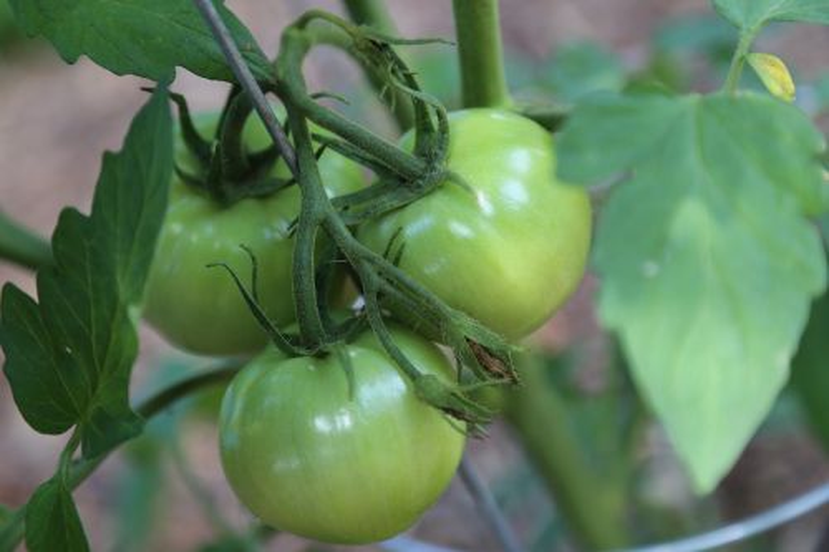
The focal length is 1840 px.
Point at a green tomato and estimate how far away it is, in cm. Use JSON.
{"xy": [339, 441], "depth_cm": 48.0}
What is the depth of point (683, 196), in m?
0.419
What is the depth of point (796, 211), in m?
0.426
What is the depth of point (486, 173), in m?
0.503
